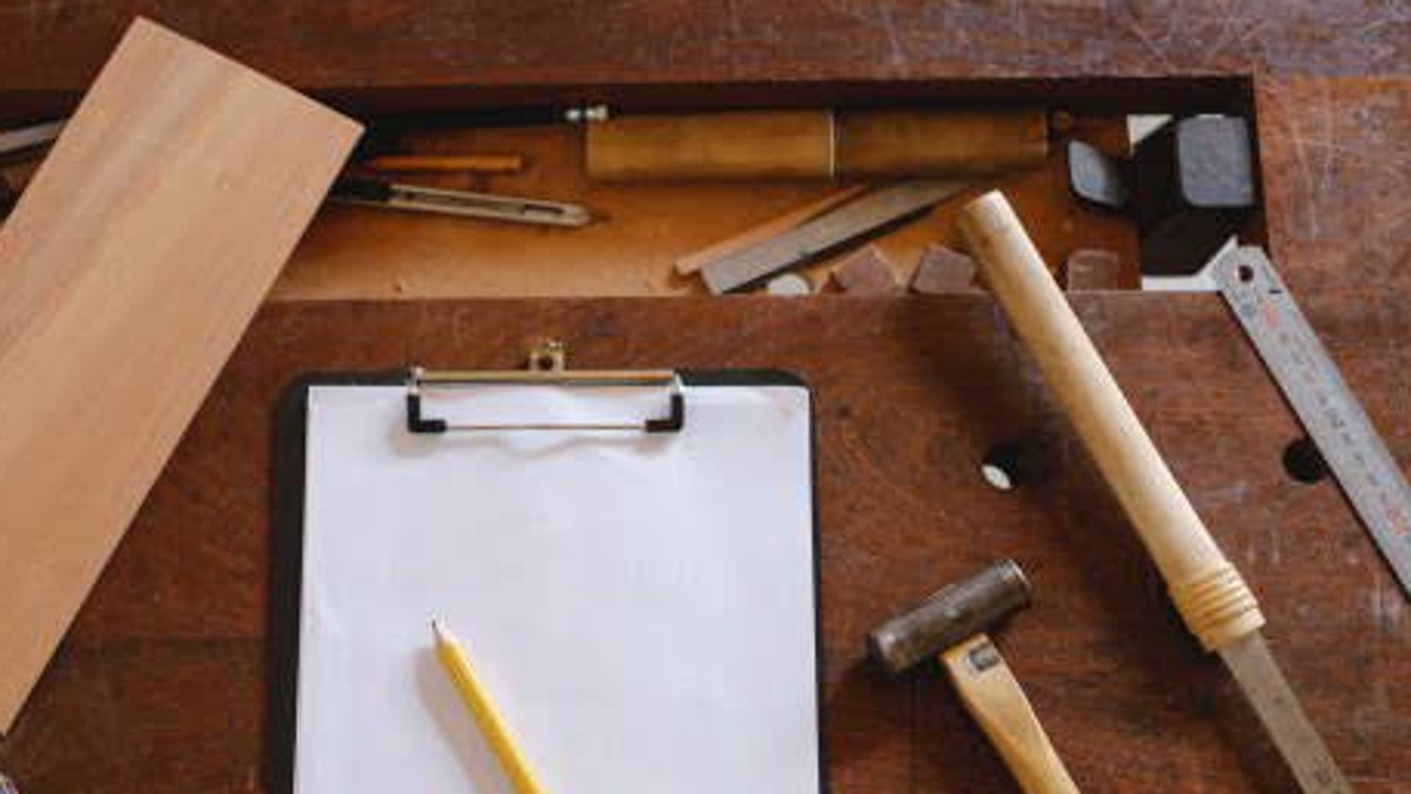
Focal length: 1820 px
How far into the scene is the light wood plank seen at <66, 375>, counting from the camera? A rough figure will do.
0.76 meters
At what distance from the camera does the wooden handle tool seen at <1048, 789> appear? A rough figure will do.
0.72 meters
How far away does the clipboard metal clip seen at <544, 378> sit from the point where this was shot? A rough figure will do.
0.76 meters
